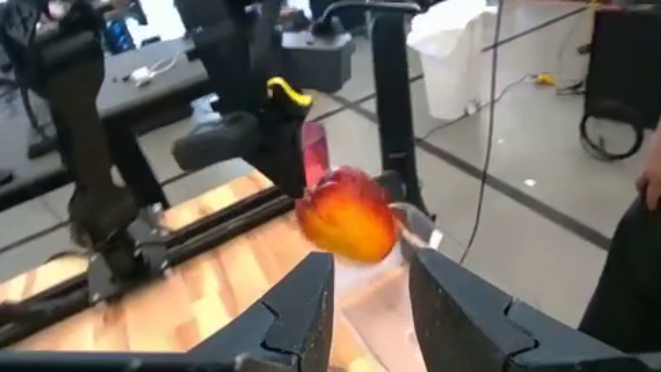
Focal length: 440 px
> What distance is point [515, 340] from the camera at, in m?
Around 0.062 m.
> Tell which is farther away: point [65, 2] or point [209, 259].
That's point [209, 259].
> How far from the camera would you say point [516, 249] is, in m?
It's about 1.675 m away.
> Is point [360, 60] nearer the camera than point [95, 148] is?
No.
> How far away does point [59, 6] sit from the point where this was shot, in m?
Roughly 0.433 m.
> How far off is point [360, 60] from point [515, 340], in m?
I'd say 4.103 m.
